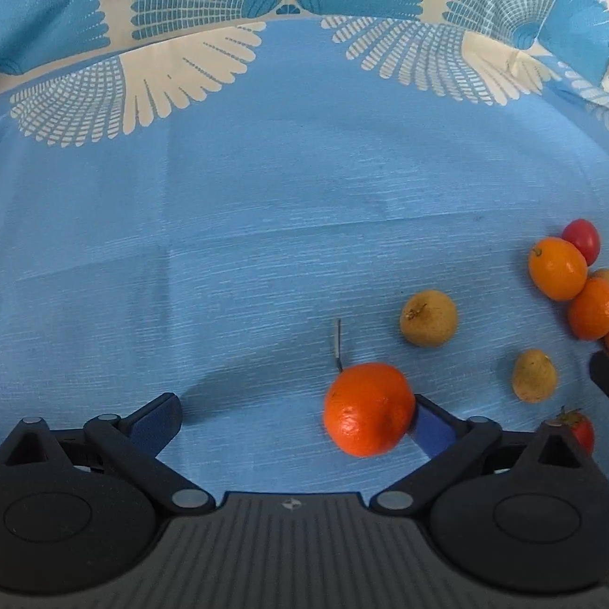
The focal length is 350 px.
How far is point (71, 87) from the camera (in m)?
0.211
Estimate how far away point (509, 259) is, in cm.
17.3
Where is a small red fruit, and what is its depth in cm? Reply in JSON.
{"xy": [581, 429], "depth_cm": 12.3}
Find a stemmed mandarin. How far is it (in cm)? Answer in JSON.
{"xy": [368, 408], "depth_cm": 12.3}
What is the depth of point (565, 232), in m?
0.167
